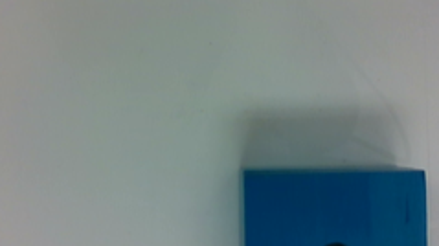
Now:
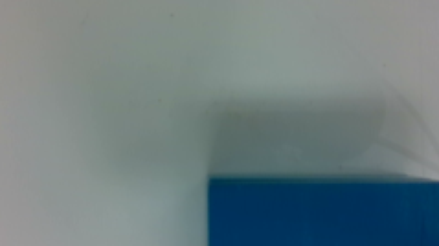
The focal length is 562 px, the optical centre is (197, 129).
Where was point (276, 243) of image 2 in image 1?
[295, 218]
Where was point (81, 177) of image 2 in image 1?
[142, 170]
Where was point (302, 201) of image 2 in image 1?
[314, 186]
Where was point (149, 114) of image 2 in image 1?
[194, 121]
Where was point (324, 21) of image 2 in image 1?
[329, 45]
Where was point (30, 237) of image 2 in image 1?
[104, 218]
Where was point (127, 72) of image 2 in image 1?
[176, 89]
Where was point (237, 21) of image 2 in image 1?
[261, 47]
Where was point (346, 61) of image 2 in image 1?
[347, 77]
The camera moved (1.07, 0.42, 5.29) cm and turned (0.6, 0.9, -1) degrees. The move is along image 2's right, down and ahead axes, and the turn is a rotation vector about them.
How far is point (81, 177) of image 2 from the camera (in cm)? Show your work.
In image 1: (142, 170)
Lens distortion: small
Without the rotation = (142, 170) rotated by (-0.6, -0.9, 1) degrees = (132, 175)
Disparity in x = 132 − 81 = 51 px
Pixels from centre = 132 − 197 = -65 px
Depth = (focal length × move right − pixels from centre × move ahead) ÷ disparity = (562 × 1.07 − (-65) × 5.29) ÷ 51 = (601.34 − (-343.85)) ÷ 51 = 945.19 ÷ 51 = 18.5 cm
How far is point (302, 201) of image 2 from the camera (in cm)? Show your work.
In image 1: (314, 186)
Lens distortion: small
Without the rotation = (314, 186) rotated by (-0.6, -0.9, 1) degrees = (304, 194)
Disparity in y = 194 − 201 = -7 px, too small to triangulate
Depth ≈ 16.1 cm
